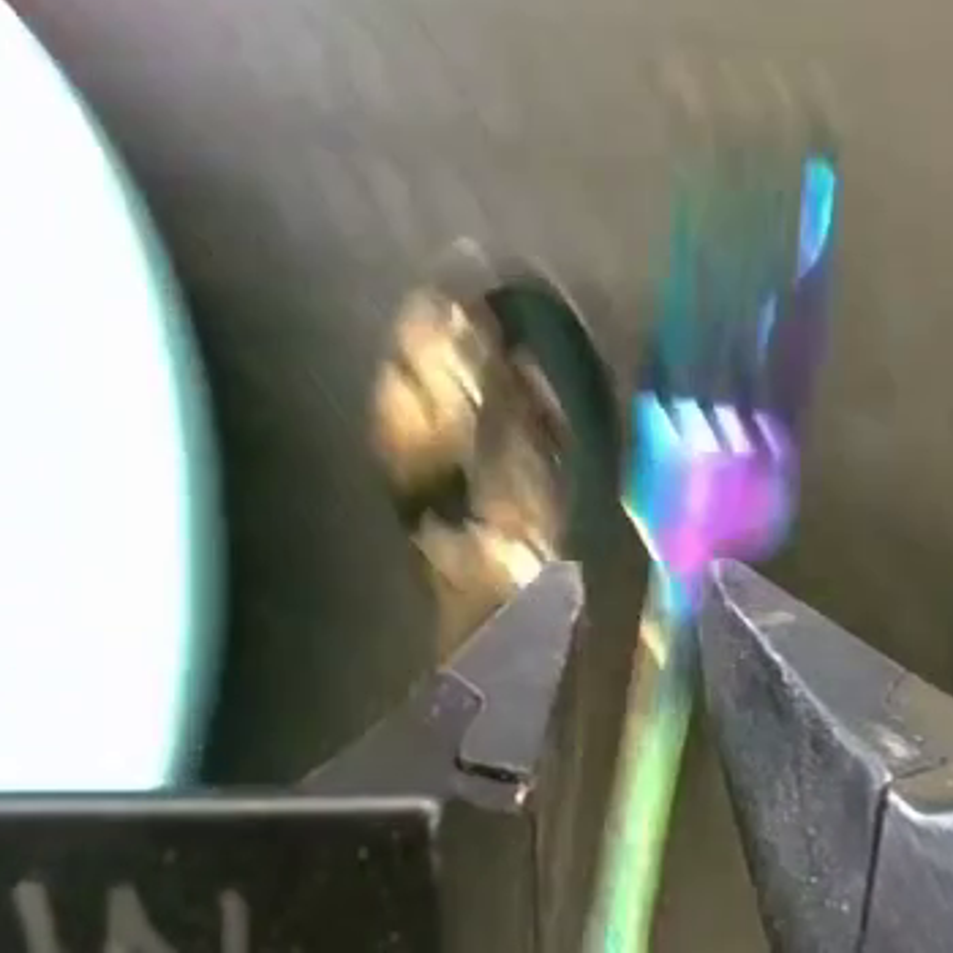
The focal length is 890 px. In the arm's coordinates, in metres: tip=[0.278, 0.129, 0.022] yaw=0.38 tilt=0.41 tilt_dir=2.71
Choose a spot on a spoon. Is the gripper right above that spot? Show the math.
Spoon: pixel (488, 437)
Going straight down, the gripper lands at: (715, 556)
Error right in the image ≈ -0.034 m
Error up in the image ≈ 0.019 m
Image right, in the arm's axes = (cos(yaw), sin(yaw)) = (cos(0.38), sin(0.38)) = (0.929, 0.371)
Image up, in the arm's axes = (-sin(yaw), cos(yaw)) = (-0.371, 0.929)
Move = error right × image right + error up × image up = -0.034 × (0.929, 0.371) + 0.019 × (-0.371, 0.929) = (-0.039, 0.005) m
Goal = tip + move = (0.278, 0.129) + (-0.039, 0.005) = (0.239, 0.134) m
Length of the move = √((-0.039)² + 0.005²) = 0.039 m
Lined up (within 0.02 m)? 0.039 ≥ 0.02, so no
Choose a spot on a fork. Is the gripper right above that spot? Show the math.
Fork: pixel (725, 464)
Going straight down, the gripper lands at: (715, 556)
Error right in the image ≈ 0.003 m
Error up in the image ≈ 0.016 m
Image right, in the arm's axes = (cos(yaw), sin(yaw)) = (cos(0.38), sin(0.38)) = (0.929, 0.371)
Image up, in the arm's axes = (-sin(yaw), cos(yaw)) = (-0.371, 0.929)
Move = error right × image right + error up × image up = 0.003 × (0.929, 0.371) + 0.016 × (-0.371, 0.929) = (-0.003, 0.016) m
Goal = tip + move = (0.278, 0.129) + (-0.003, 0.016) = (0.275, 0.145) m
Length of the move = √((-0.003)² + 0.016²) = 0.016 m
Lined up (within 0.02 m)? 0.016 < 0.02, so yes
